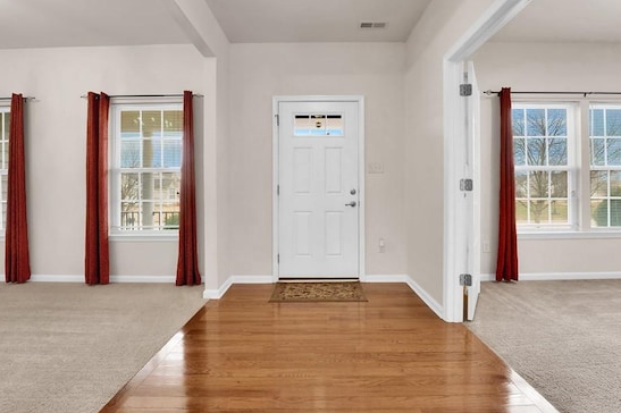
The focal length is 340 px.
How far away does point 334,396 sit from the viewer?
1720 mm

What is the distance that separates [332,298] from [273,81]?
7.99ft

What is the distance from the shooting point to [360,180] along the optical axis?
149 inches

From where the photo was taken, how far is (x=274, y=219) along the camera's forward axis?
3.80 meters

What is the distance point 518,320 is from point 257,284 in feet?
8.24

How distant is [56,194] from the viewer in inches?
158

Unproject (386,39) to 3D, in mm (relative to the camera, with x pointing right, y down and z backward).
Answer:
(839, -1846, -3609)

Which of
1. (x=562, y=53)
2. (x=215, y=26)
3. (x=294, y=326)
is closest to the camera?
(x=294, y=326)

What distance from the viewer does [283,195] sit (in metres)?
3.82

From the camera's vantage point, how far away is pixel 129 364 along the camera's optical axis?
2.11 metres

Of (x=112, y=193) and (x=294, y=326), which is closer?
(x=294, y=326)

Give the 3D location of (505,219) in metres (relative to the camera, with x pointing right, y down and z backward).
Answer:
(2.20, 0.14, -3.74)

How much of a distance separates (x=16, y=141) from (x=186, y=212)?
2.16 metres

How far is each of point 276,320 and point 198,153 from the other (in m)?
2.19

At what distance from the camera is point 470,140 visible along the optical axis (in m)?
2.61

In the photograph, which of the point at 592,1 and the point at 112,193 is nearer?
the point at 592,1

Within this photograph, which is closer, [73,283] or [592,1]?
[592,1]

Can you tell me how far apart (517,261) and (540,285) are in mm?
326

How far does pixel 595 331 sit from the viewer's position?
2.46 metres

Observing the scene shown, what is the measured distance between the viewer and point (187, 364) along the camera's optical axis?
2055 mm

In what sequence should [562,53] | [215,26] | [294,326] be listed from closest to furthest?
[294,326]
[215,26]
[562,53]

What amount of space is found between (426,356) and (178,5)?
293 cm

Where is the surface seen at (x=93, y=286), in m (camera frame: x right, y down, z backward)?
(-2.42, 0.89, -3.83)
